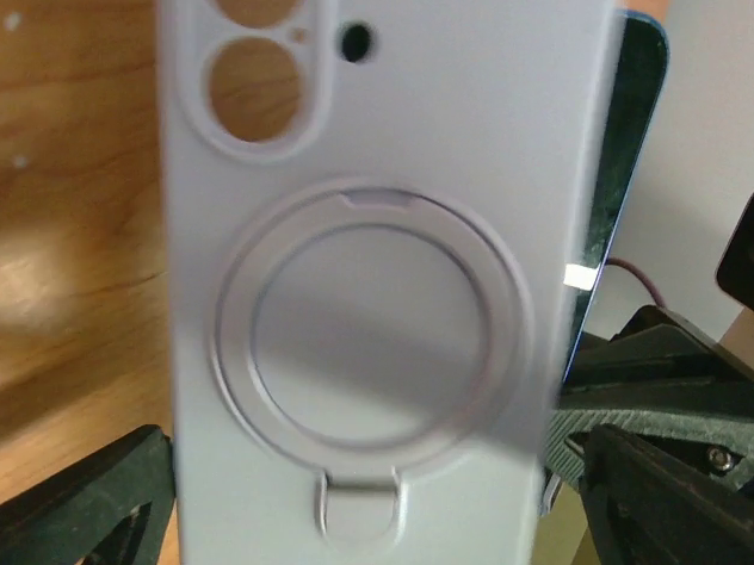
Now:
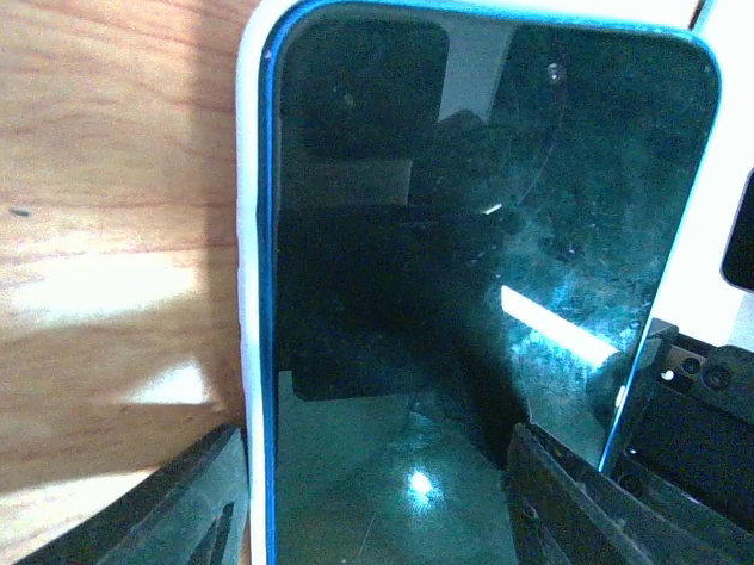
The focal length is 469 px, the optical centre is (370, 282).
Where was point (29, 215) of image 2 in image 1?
out of view
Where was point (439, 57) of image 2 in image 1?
out of view
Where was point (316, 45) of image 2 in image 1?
out of view
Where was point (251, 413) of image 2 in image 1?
moved
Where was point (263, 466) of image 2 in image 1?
moved
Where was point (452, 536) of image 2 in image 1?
out of view
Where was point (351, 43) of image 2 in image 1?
out of view
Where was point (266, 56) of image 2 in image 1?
out of view
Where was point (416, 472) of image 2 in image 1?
out of view
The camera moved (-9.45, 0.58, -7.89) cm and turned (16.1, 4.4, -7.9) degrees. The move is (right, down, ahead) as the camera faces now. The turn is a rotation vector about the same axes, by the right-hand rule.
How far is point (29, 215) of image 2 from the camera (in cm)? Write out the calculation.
Match in image 1: out of view, so can't triangulate
Depth by eye ~ 5.7 cm
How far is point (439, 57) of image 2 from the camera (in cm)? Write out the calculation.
Match in image 1: out of view, so can't triangulate
Depth by eye ~ 7.4 cm
